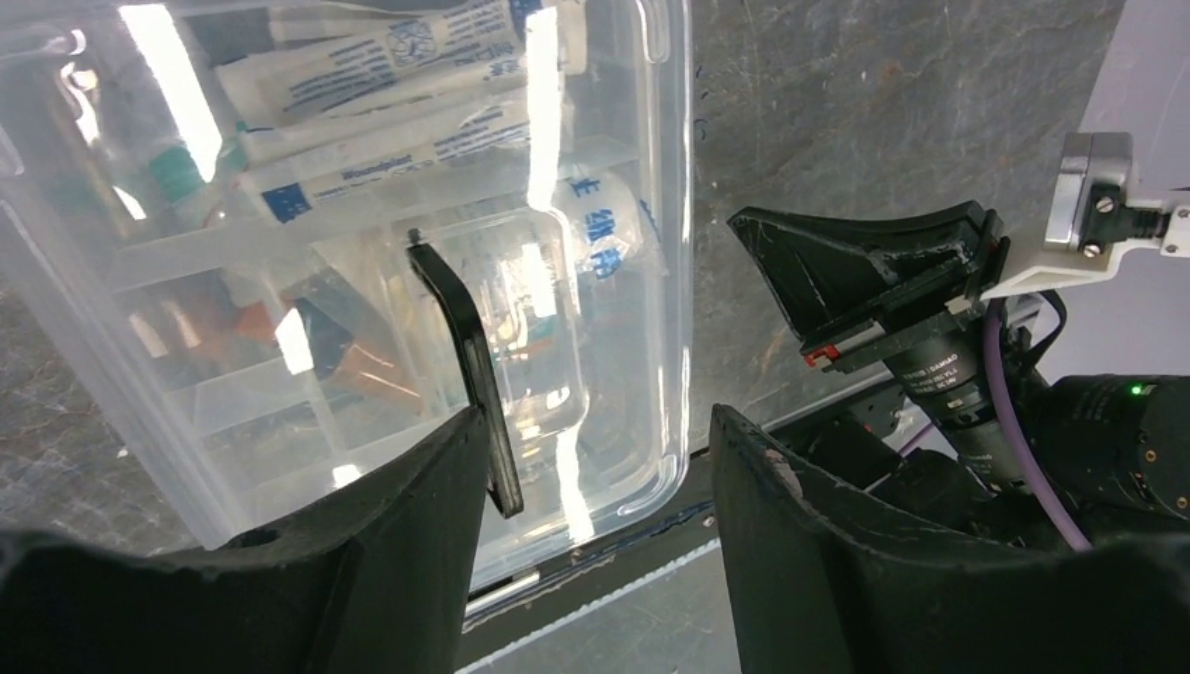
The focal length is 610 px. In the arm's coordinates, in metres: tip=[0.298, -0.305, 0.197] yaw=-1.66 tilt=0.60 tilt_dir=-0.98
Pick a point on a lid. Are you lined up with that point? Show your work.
Lid: at (237, 139)
Spot straight below the gripper: (522, 329)
Gap right in the image ≈ -0.062 m
Gap up in the image ≈ 0.062 m
Image right, in the arm's axes = (cos(yaw), sin(yaw)) = (cos(-1.66), sin(-1.66)) = (-0.089, -0.996)
Image up, in the arm's axes = (-sin(yaw), cos(yaw)) = (0.996, -0.089)
Move = gap right × image right + gap up × image up = -0.062 × (-0.089, -0.996) + 0.062 × (0.996, -0.089) = (0.067, 0.056) m
Goal = tip + move = (0.298, -0.305) + (0.067, 0.056) = (0.365, -0.249) m
Distance to move = √(0.067² + 0.056²) = 0.087 m
Lined up (within 0.02 m)? 0.087 ≥ 0.02, so no
